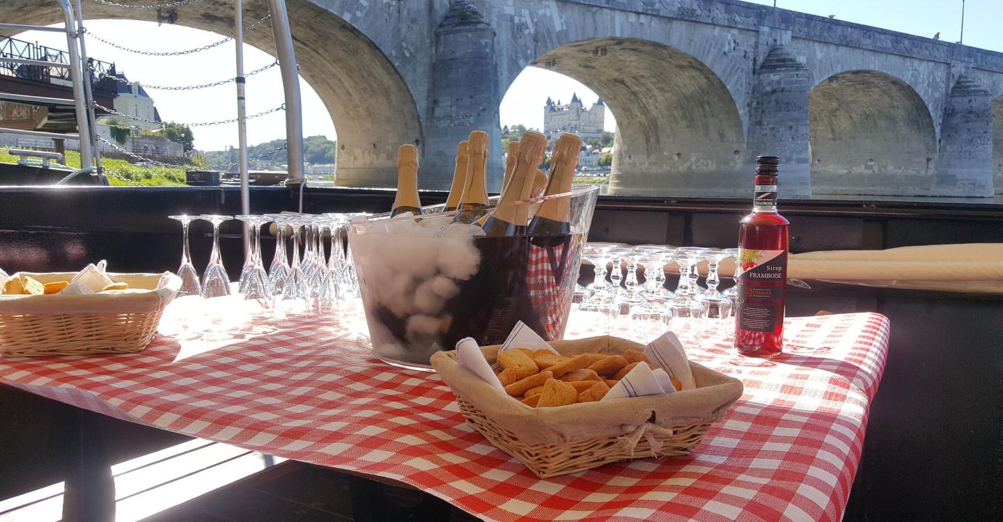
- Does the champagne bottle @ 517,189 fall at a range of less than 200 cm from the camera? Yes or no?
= yes
